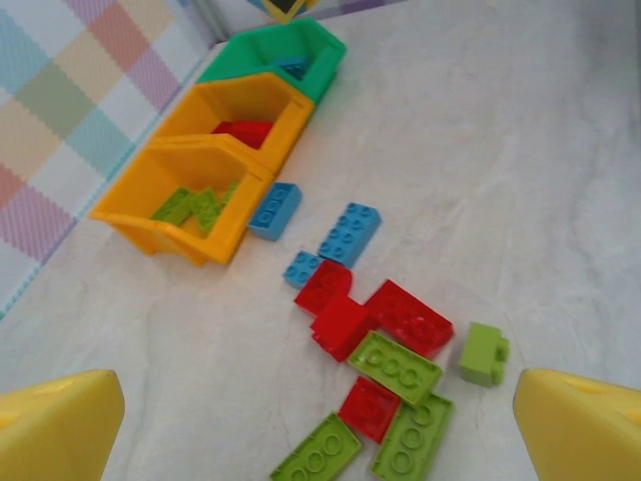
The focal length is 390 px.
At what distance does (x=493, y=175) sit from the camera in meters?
0.363

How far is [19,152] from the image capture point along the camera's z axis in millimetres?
577

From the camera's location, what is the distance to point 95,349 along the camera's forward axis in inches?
17.02

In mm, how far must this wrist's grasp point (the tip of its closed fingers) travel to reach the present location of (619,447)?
57

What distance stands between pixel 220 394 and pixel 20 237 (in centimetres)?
45.8

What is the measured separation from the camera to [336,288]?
1.084 feet

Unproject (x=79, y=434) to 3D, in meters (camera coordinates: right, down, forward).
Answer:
(-0.047, 0.038, 0.078)

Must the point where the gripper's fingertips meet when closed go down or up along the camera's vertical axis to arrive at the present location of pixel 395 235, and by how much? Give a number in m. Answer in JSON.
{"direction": "up", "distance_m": 0.041}

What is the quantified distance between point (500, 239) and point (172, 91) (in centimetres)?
71.8

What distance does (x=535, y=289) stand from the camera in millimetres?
290

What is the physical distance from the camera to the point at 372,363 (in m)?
0.288

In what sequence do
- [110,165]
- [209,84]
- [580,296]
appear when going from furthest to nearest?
[110,165] → [209,84] → [580,296]

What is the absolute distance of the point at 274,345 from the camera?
348 mm

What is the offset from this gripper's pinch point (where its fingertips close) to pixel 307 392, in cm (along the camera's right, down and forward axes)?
(-0.6, 8.4, 21.8)

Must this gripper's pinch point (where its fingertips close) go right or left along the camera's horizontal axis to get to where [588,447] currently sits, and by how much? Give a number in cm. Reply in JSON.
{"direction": "right", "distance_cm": 4.8}

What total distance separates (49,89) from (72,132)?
0.069 meters

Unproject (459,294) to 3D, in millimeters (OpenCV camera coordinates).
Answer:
(114, 41, 310)

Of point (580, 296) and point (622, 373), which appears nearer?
point (622, 373)

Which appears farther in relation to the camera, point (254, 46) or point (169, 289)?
point (254, 46)

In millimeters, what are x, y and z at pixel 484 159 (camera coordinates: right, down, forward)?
(164, -79, 379)

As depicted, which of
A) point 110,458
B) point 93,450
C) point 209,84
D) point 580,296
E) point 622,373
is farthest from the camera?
point 209,84

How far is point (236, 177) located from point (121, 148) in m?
0.372

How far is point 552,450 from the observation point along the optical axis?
80 millimetres

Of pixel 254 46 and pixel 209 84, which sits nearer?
pixel 209 84

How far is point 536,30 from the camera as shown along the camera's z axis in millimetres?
460

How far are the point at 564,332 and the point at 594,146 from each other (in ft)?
0.586

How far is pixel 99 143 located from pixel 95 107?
0.198 feet
